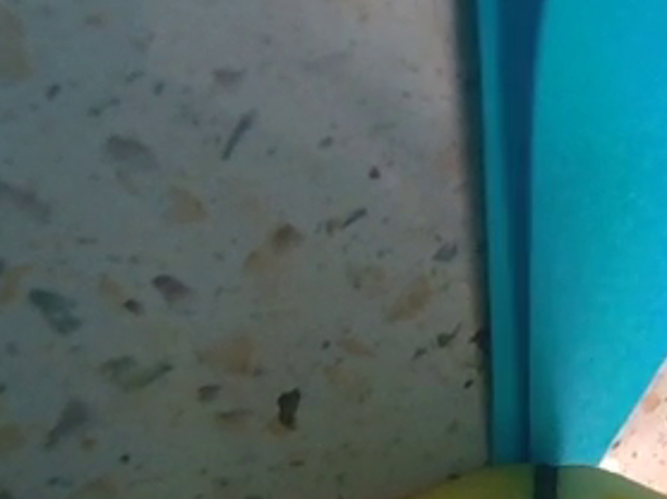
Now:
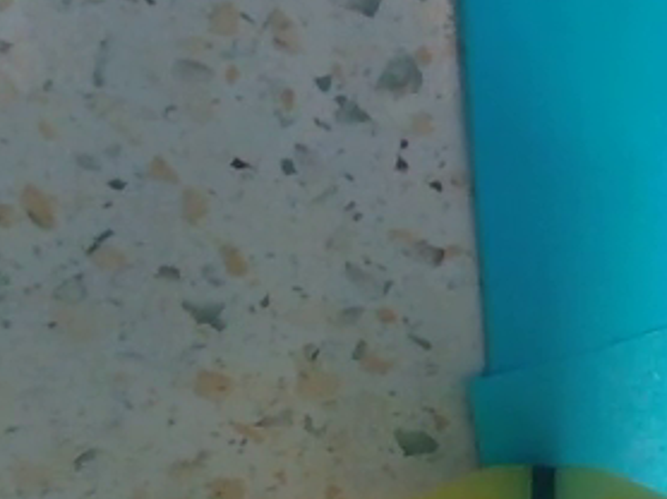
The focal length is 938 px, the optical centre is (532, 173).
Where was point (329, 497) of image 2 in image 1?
out of view
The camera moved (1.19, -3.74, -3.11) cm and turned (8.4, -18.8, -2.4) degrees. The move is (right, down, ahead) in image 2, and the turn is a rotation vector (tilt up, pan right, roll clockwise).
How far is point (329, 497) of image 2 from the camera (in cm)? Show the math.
Same point in image 1: out of view, so can't triangulate
Estimated depth: about 8.7 cm
